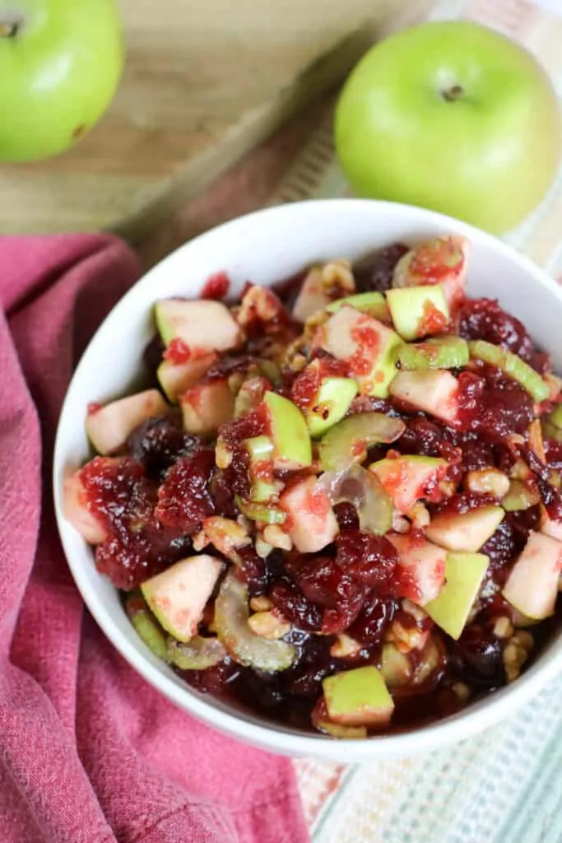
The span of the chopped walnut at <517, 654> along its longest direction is 0.016 m.
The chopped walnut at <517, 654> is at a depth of 0.461 m.
